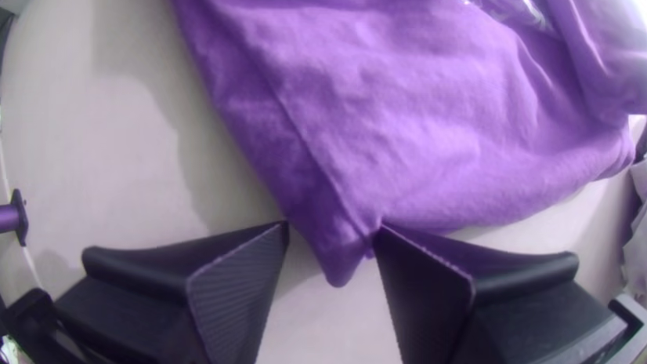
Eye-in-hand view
[request] Quick one: depth of the point at (167, 131)?
(1) 213 millimetres
(2) 370 millimetres
(3) 123 millimetres
(4) 71 millimetres
[reply] (3)
[request] Tell me if the point at (150, 65) is beyond 200 millimetres from the camera.
(1) Yes
(2) No
[reply] (2)
[request] What's the depth to the point at (170, 143)?
(1) 190 millimetres
(2) 123 millimetres
[reply] (2)
[request] Looking at this photo, what's the depth of the point at (124, 42)?
(1) 85 millimetres
(2) 120 millimetres
(3) 236 millimetres
(4) 168 millimetres
[reply] (2)
